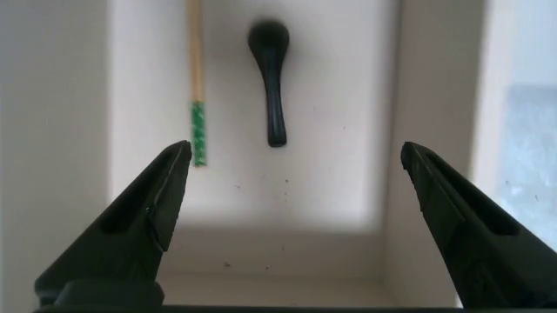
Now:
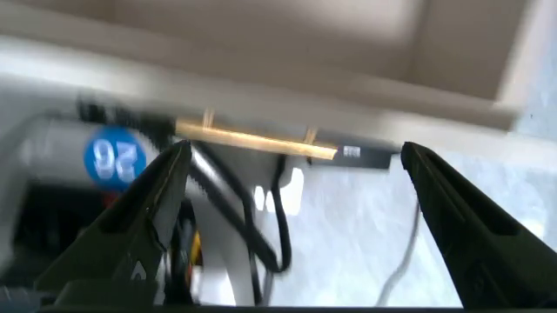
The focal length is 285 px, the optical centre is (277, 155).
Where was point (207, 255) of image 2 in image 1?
out of view
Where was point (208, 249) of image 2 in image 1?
out of view
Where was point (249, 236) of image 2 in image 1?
out of view
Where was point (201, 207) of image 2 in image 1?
out of view
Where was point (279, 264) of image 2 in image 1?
out of view
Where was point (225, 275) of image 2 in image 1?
out of view
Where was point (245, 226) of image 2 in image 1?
out of view
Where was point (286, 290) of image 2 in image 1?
out of view
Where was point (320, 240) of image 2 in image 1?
out of view
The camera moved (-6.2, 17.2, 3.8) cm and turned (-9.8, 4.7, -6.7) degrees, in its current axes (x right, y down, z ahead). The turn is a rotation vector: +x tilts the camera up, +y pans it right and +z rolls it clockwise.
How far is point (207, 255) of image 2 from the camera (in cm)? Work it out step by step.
Match in image 1: out of view, so can't triangulate
Estimated depth ≈ 56.4 cm
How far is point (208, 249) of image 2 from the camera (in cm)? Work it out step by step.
Match in image 1: out of view, so can't triangulate
Estimated depth ≈ 55.9 cm
